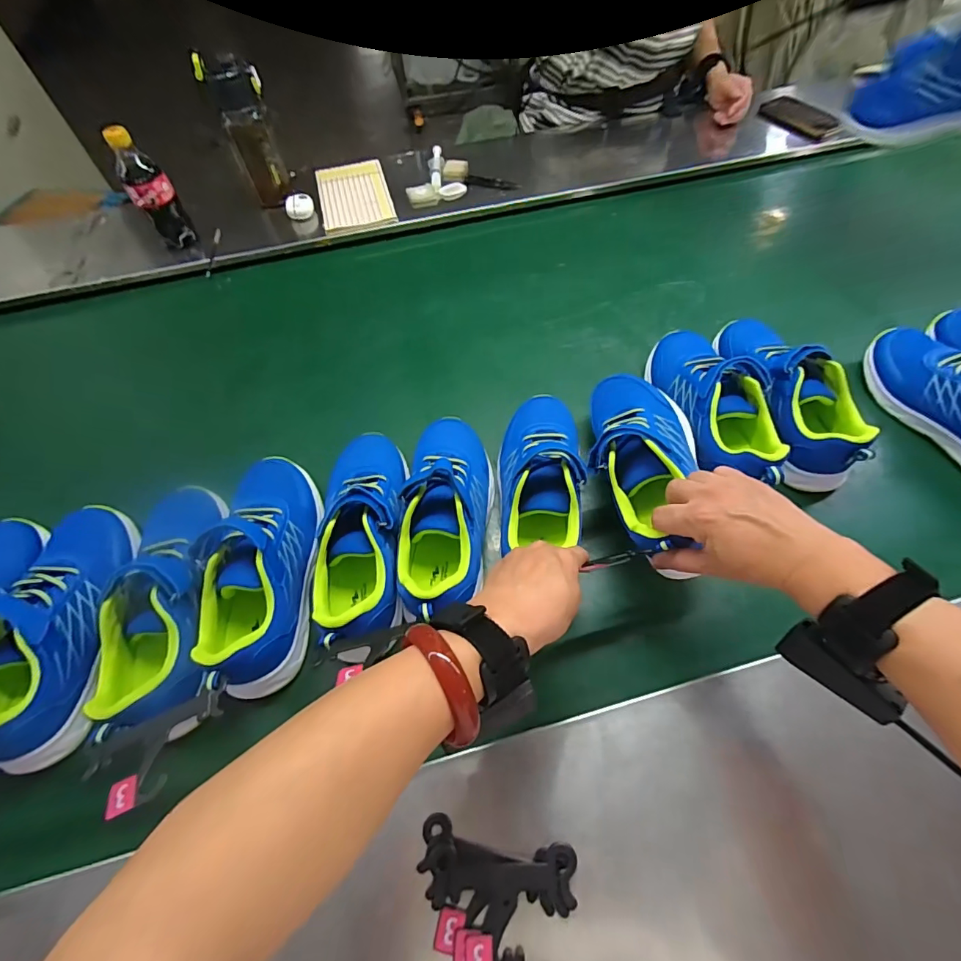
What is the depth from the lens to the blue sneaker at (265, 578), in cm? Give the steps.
Opposite edges: (272, 456), (243, 700)
True size across the view ≈ 23.8 cm
Size in pixels = √((272 - 243)² + (700 - 456)²) = 246 px
Focal length ≈ 460 px
Depth = focal length × true size / size in pixels = 460 × 23.8 / 246 = 44.5 cm
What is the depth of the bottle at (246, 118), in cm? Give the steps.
Opposite edges: (195, 49), (275, 207)
True size across the view ≈ 29.2 cm
Size in pixels = √((275 - 195)² + (207 - 49)²) = 177 px
Depth = focal length × true size / size in pixels = 460 × 29.2 / 177 = 75.9 cm
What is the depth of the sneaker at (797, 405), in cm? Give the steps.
Opposite edges: (741, 319), (830, 492)
True size across the view ≈ 22.6 cm
Size in pixels = √((830 - 741)² + (492 - 319)²) = 195 px
Depth = focal length × true size / size in pixels = 460 × 22.6 / 195 = 53.3 cm
